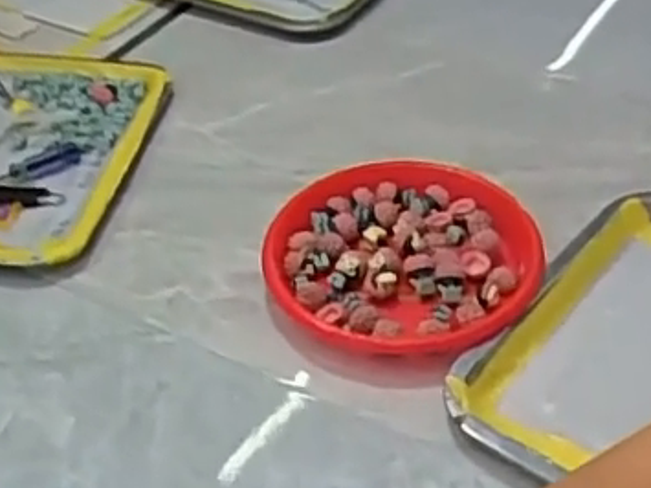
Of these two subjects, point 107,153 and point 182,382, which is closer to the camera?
point 182,382

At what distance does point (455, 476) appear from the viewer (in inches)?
22.11

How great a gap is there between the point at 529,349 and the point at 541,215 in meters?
0.13

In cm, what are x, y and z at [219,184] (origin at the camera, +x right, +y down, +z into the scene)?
(-7.8, -4.4, 76.5)

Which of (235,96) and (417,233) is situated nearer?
(417,233)

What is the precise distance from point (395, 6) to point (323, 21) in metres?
0.08

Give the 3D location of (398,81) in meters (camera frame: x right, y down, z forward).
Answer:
(0.062, -0.137, 0.869)

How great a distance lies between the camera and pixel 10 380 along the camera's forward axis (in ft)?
2.08

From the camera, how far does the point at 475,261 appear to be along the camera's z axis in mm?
677

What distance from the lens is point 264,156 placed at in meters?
0.79

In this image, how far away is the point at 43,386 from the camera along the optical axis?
62.7 centimetres

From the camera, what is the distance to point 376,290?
66.2cm

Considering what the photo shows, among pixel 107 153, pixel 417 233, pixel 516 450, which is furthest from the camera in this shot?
pixel 107 153

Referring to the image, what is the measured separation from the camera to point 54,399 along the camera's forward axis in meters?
0.62

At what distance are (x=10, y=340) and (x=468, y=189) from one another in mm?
322

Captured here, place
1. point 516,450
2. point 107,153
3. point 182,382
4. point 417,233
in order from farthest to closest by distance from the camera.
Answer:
point 107,153, point 417,233, point 182,382, point 516,450

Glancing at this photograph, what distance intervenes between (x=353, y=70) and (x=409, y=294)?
280mm

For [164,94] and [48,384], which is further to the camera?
[164,94]

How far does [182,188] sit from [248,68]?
155 mm

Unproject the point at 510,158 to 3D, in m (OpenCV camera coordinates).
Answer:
(0.147, -0.067, 0.807)

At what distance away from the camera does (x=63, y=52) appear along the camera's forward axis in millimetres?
917

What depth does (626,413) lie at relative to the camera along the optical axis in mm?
577

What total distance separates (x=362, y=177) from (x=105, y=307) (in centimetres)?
20.1
